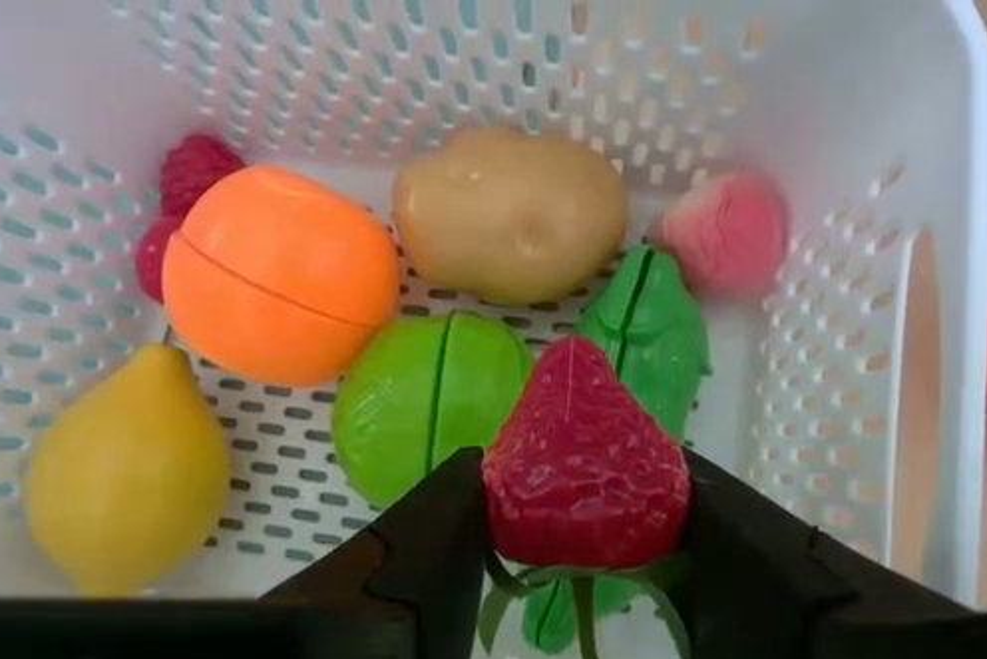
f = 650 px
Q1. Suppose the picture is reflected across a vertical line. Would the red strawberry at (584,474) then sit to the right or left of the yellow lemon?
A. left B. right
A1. A

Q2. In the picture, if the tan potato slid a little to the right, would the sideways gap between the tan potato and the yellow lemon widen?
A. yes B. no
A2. A

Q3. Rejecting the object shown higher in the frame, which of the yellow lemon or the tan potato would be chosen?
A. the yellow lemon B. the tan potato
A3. A

